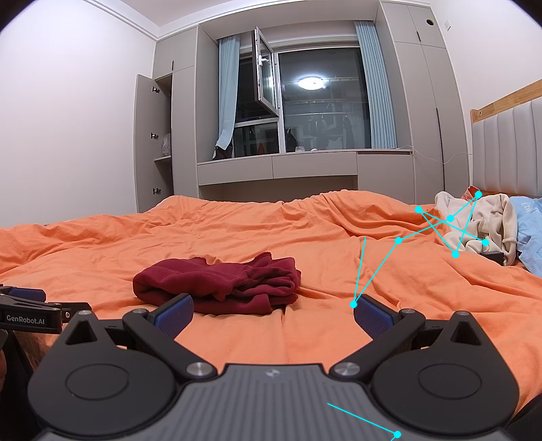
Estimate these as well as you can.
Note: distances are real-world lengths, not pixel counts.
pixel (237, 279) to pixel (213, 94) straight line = 2.62 meters
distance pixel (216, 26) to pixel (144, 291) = 2.93 meters
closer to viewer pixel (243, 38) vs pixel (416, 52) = pixel (416, 52)
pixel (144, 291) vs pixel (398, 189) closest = pixel (144, 291)
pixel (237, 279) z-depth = 0.35 meters
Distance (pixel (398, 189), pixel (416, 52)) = 1.33 meters
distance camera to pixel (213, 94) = 2.35 meters
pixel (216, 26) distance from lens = 2.00 meters
